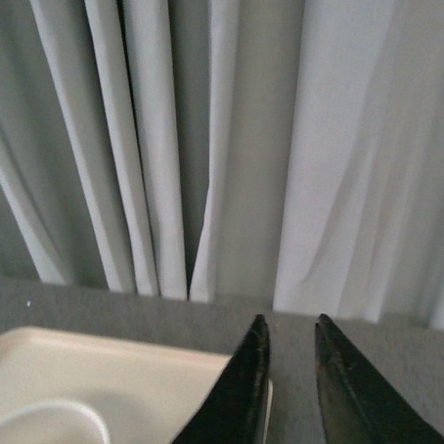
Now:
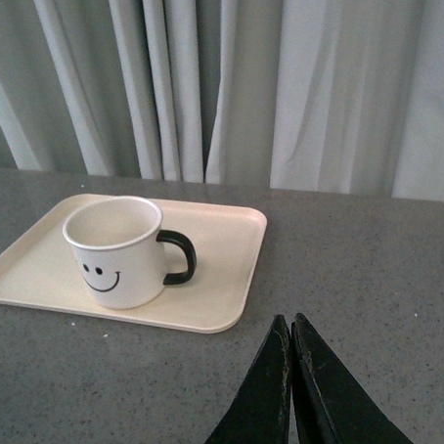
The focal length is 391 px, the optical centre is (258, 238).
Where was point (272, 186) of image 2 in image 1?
[277, 308]
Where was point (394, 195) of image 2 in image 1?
[437, 323]
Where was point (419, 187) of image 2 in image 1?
out of view
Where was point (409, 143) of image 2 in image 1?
out of view
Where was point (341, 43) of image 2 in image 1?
[380, 152]
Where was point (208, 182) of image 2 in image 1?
[194, 299]
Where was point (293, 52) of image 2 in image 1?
[311, 160]
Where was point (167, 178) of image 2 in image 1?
[141, 293]
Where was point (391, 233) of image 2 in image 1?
out of view
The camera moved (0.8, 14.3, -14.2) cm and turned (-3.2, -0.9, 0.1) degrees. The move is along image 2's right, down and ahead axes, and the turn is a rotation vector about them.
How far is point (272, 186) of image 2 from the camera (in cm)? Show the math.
In image 1: (277, 308)
Lens distortion: small
Corrected for the turn = (277, 308) rotated by (3.2, 0.9, -0.1) degrees = (283, 286)
Parallax in y = 286 - 186 = 100 px
Pixels from centre = 286 - 238 = 48 px
Depth = (focal length · move down - pixels from centre · move ahead) / parallax = (391 · 14.3 - 48 · (-14.2)) / 100 = (5591.3 - (-681.6)) / 100 = 6272.9 / 100 = 62.7 cm
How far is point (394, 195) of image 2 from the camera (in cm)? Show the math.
In image 1: (437, 323)
Lens distortion: small
Corrected for the turn = (437, 323) rotated by (3.2, 0.9, -0.1) degrees = (443, 301)
Parallax in y = 301 - 195 = 106 px
Pixels from centre = 301 - 238 = 63 px
Depth = (focal length · move down - pixels from centre · move ahead) / parallax = (391 · 14.3 - 63 · (-14.2)) / 106 = (5591.3 - (-894.6)) / 106 = 6485.9 / 106 = 61.2 cm
